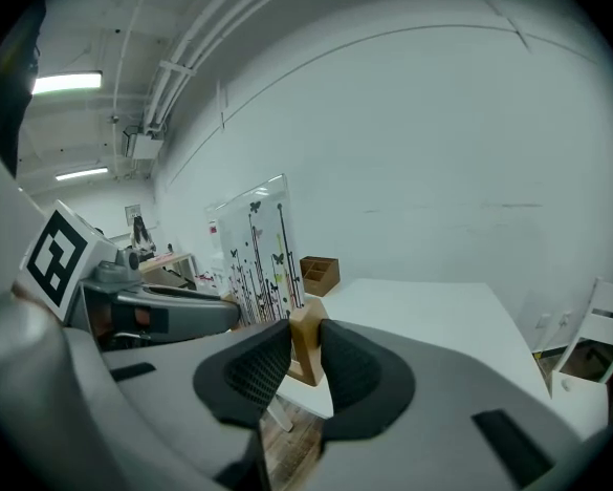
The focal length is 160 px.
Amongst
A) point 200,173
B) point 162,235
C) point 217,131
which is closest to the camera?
point 217,131

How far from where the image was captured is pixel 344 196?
0.877 m

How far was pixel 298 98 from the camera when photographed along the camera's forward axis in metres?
0.822

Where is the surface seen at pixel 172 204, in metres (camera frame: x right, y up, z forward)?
(-2.726, 0.823, 2.591)

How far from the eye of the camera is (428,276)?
2.412ft

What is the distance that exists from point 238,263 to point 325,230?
90.1 centimetres

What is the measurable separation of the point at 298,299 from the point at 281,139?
46.64 inches

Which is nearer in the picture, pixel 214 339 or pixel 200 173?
pixel 214 339

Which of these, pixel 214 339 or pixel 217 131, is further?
pixel 217 131

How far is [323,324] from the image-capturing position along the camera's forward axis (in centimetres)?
10.5

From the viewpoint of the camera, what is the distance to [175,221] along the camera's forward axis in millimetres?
2673

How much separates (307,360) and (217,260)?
1.444 m

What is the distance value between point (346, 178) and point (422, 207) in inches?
17.10

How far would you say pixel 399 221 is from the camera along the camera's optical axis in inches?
29.74

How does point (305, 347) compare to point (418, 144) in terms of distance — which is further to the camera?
point (418, 144)

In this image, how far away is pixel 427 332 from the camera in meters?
0.363

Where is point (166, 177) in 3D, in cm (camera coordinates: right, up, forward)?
(-304.9, 144.4, 259.5)

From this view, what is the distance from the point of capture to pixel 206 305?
0.112 metres

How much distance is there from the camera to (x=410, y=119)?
0.571 m

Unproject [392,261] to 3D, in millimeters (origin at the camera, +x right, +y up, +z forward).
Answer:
(482, -93, 827)

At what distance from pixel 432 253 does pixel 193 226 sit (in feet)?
9.264

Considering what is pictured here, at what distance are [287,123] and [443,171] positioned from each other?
0.988 m

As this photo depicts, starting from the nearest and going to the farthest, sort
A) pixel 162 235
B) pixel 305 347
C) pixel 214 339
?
1. pixel 214 339
2. pixel 305 347
3. pixel 162 235
